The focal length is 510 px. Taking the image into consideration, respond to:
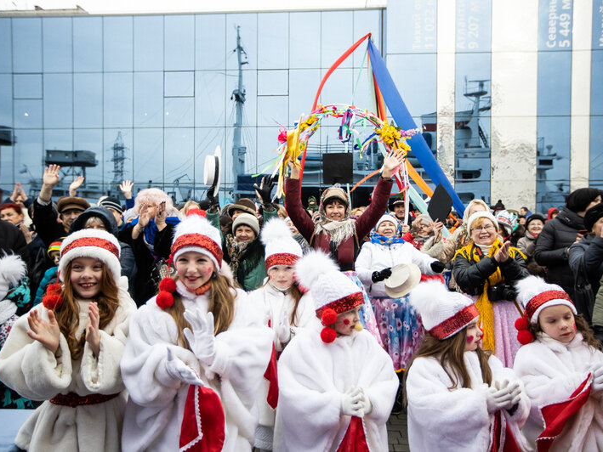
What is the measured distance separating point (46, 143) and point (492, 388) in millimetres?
17640

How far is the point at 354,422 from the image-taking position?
2853 mm

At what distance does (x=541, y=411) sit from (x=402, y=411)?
91.6 inches

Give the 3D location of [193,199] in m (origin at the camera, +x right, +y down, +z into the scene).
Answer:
(-3.48, -0.86, 16.35)

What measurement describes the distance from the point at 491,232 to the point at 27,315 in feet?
13.0

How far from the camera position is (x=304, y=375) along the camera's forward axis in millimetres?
2969

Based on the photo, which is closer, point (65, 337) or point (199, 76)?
point (65, 337)

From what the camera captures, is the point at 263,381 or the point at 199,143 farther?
the point at 199,143

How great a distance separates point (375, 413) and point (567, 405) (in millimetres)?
1106

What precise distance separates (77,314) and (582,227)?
5260mm

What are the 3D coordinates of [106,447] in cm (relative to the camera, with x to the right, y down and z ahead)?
(-107, 121, 278)

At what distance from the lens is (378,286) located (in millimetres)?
4986

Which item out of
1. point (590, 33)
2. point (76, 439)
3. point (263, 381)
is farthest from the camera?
point (590, 33)

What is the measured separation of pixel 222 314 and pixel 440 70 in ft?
46.8

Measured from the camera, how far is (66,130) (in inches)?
669

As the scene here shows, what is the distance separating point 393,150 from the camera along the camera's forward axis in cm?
499

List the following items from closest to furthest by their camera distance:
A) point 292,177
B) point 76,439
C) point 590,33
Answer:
1. point 76,439
2. point 292,177
3. point 590,33

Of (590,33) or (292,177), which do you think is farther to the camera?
(590,33)

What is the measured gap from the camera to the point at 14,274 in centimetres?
366

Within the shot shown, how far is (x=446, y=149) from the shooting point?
50.4ft

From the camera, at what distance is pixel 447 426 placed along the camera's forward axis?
9.04 ft

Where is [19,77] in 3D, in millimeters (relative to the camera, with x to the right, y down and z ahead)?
(-9515, -5002, 17102)

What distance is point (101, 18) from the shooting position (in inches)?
665
